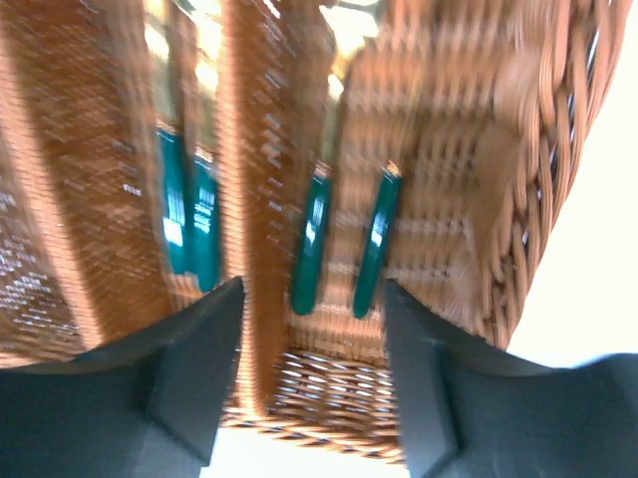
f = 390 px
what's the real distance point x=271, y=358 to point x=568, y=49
Point x=271, y=358 and point x=568, y=49 sit about 181 mm from each other.
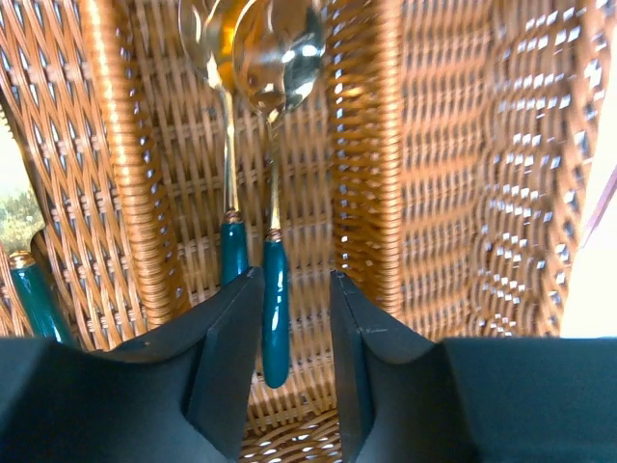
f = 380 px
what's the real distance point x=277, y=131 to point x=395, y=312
Point x=277, y=131 and point x=395, y=312 sit about 93 mm from each other.
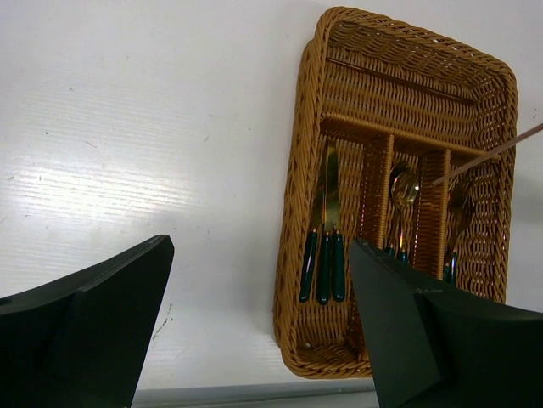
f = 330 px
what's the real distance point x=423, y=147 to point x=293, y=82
Point x=423, y=147 and point x=293, y=82 sit about 176 mm from each other.
